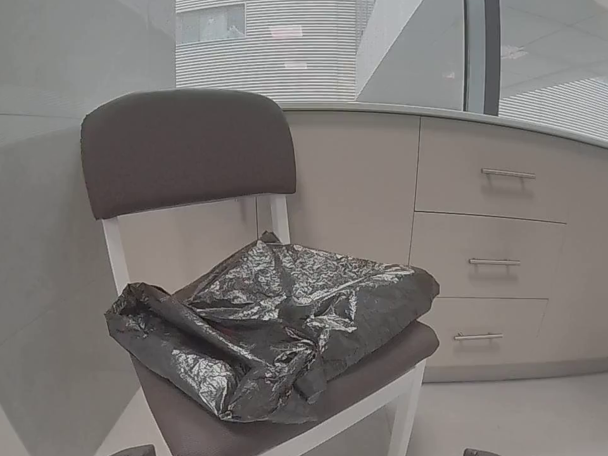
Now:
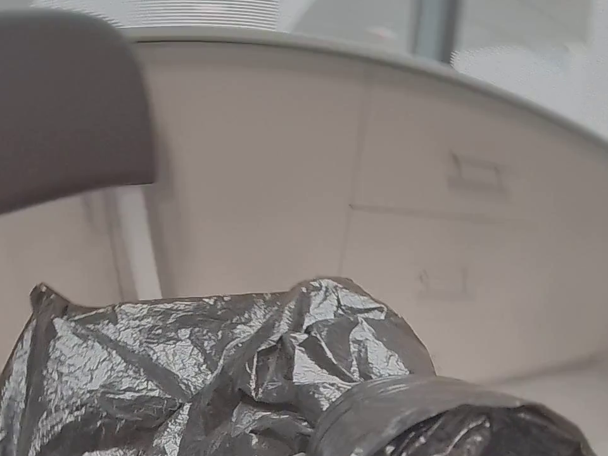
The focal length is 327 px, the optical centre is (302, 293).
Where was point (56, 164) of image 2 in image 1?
[245, 175]
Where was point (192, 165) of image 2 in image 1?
[312, 185]
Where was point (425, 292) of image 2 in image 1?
[476, 275]
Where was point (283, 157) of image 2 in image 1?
[368, 178]
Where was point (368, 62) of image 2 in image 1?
[417, 115]
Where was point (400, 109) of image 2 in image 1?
[442, 143]
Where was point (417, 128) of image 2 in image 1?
[454, 154]
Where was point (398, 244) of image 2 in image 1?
[450, 236]
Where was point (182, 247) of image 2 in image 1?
[304, 238]
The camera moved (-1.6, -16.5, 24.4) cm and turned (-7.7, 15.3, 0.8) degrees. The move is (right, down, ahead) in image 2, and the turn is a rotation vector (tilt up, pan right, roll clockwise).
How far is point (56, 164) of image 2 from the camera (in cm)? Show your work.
In image 1: (245, 175)
Lens distortion: too large to triangulate
Estimated depth ≈ 25.9 cm
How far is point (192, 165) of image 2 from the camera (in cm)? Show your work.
In image 1: (312, 185)
Lens distortion: too large to triangulate
Estimated depth ≈ 43.4 cm
